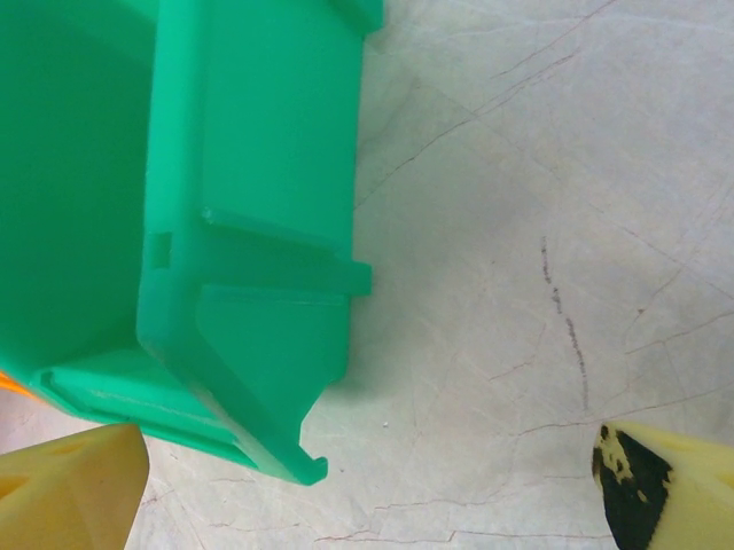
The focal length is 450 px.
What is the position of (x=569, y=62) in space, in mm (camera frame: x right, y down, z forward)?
(56, -58, 121)

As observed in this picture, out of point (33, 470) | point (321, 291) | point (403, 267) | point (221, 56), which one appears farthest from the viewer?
point (403, 267)

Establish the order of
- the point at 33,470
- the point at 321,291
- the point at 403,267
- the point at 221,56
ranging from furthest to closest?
the point at 403,267
the point at 321,291
the point at 221,56
the point at 33,470

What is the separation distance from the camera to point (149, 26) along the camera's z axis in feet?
0.638

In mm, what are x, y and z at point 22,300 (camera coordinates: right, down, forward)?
(-117, 8, 153)

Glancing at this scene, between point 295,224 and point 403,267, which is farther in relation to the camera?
point 403,267

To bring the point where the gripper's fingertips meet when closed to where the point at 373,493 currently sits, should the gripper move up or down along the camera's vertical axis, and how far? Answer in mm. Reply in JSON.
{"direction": "down", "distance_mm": 33}

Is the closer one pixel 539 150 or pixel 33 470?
pixel 33 470

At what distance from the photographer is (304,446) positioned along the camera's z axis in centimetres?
15.7

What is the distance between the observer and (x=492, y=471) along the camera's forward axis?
123 mm

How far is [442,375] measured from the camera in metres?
0.133

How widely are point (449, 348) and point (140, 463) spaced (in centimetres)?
8.4

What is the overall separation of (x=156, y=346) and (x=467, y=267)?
3.39 inches

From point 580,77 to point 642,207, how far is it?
0.129 ft

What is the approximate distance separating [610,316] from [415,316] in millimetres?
53

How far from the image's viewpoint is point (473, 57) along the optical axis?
5.36 inches

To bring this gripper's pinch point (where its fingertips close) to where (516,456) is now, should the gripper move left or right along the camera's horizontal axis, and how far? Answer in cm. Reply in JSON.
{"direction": "right", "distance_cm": 4.0}

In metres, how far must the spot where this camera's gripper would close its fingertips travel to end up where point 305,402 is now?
0.035

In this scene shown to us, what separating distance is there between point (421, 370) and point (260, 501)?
8.3 cm

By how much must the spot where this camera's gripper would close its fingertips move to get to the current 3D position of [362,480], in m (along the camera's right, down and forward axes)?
(-0.001, 0.030, 0.051)

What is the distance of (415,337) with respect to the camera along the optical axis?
138 mm

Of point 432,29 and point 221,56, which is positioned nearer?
point 221,56

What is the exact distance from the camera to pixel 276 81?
0.111 metres

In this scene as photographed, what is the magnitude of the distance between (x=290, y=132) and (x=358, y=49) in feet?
0.185

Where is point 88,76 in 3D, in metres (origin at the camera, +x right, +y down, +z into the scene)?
(-0.105, -0.078, 0.173)

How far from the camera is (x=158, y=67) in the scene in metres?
0.085

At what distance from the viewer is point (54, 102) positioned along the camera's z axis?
0.162 metres
